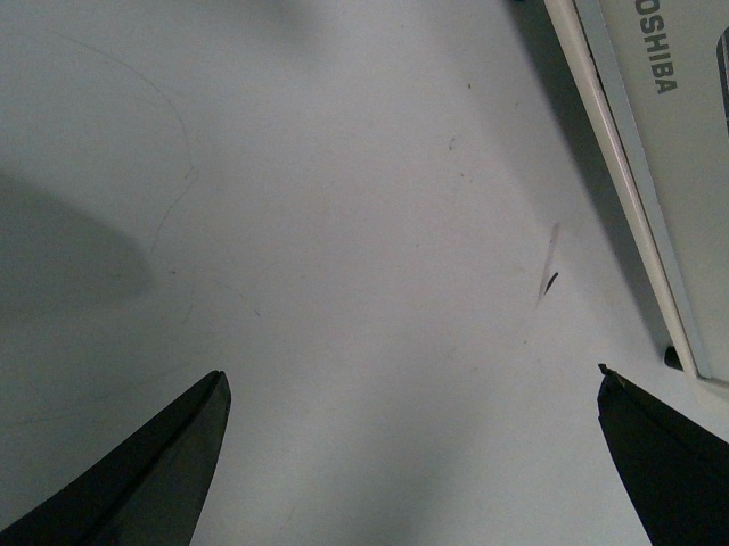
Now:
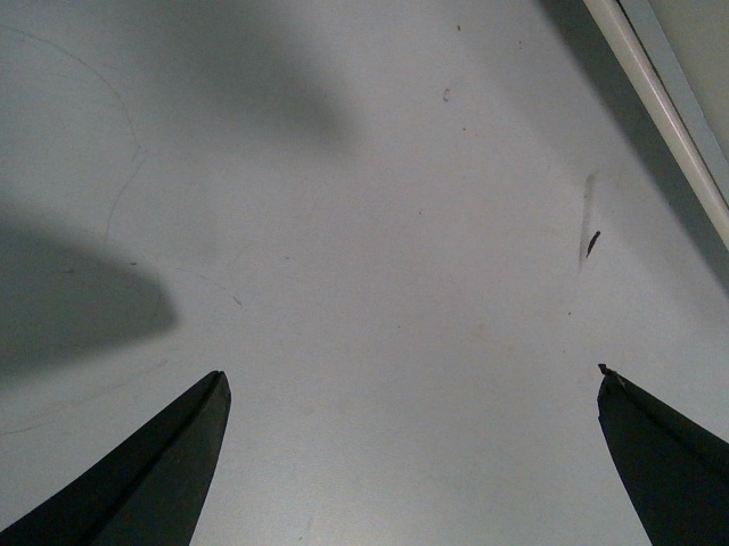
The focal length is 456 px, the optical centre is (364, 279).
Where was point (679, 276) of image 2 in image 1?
[614, 316]
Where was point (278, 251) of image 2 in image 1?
[297, 271]
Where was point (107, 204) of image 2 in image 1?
[158, 216]
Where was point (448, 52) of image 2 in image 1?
[458, 107]
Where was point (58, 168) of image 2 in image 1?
[120, 181]
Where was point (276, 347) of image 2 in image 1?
[284, 356]
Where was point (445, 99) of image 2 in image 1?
[451, 148]
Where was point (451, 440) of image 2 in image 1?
[416, 447]
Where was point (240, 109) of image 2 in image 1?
[282, 141]
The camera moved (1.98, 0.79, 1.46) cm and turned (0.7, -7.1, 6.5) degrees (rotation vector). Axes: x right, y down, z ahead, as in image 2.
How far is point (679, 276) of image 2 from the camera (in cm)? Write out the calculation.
Match in image 1: (614, 316)
Lens distortion: small
Without the rotation = (614, 316) rotated by (-0.7, 7.1, -6.5) degrees = (697, 291)
Disparity in x = 697 − 679 = 18 px
Pixels from centre = 697 − 364 = 333 px
Depth = (focal length × move right − pixels from centre × move ahead) ÷ disparity = (456 × 1.98 − 333 × 1.46) ÷ 18 = (902.88 − 486.18) ÷ 18 = 416.7 ÷ 18 = 23.1 cm
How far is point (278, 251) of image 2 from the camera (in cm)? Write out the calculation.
Match in image 1: (297, 271)
Lens distortion: small
Without the rotation = (297, 271) rotated by (-0.7, 7.1, -6.5) degrees = (354, 281)
Disparity in x = 354 − 278 = 76 px
Pixels from centre = 354 − 364 = -10 px
Depth = (focal length × move right − pixels from centre × move ahead) ÷ disparity = (456 × 1.98 − (-10) × 1.46) ÷ 76 = (902.88 − (-14.6)) ÷ 76 = 917.48 ÷ 76 = 12.1 cm
